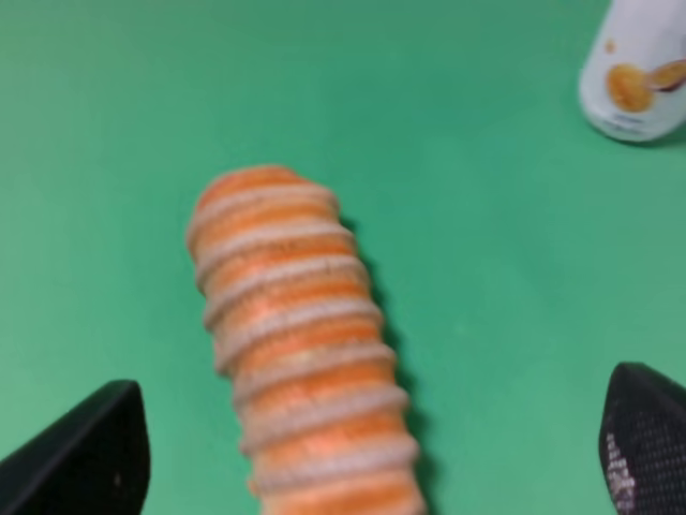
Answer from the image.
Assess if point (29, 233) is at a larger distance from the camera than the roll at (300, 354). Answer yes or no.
yes
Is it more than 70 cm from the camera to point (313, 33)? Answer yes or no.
no
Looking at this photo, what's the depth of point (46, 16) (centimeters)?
about 33.1 cm
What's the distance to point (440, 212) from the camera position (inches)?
about 10.4 in
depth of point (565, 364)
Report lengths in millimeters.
about 228 mm
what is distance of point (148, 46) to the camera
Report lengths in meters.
about 0.320 m
